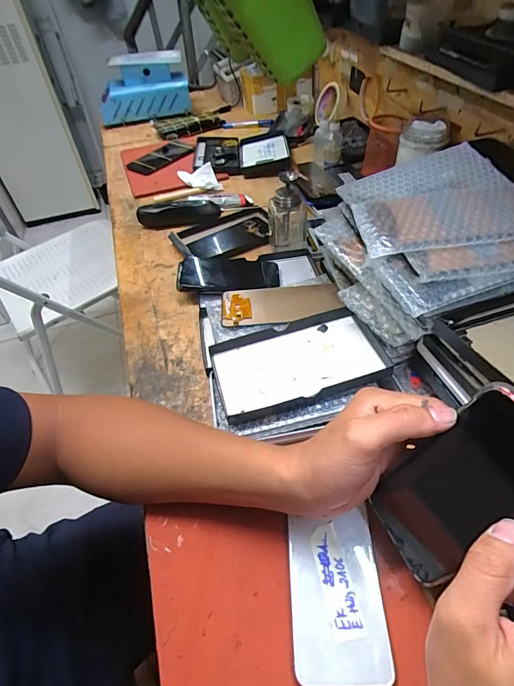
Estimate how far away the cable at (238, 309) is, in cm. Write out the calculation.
Opposite edges: (236, 293), (236, 325)
Actual span ≈ 4.2 cm
Span in pixels = 325 - 293 = 32 px
Focal length ≈ 380 px
Distance from the camera = focal length * actual span / span in pixels = 380 * 4.2 / 32 = 49.9 cm
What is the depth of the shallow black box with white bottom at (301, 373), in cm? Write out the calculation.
Opposite edges: (217, 388), (375, 338)
Actual span ≈ 18.5 cm
Span in pixels = sqrt((375 - 217)^2 + (388 - 338)^2) = 166 px
Distance from the camera = focal length * actual span / span in pixels = 380 * 18.5 / 166 = 42.3 cm
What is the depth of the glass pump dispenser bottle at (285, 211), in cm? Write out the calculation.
Opposite edges: (282, 172), (292, 250)
Actual span ≈ 12.0 cm
Span in pixels = sqrt((292 - 282)^2 + (250 - 172)^2) = 79 px
Distance from the camera = focal length * actual span / span in pixels = 380 * 12.0 / 79 = 57.7 cm
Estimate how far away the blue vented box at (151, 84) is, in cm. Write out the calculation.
Opposite edges: (100, 105), (189, 90)
Actual span ≈ 22.9 cm
Span in pixels = sqrt((189 - 100)^2 + (105 - 90)^2) = 90 px
Distance from the camera = focal length * actual span / span in pixels = 380 * 22.9 / 90 = 96.7 cm
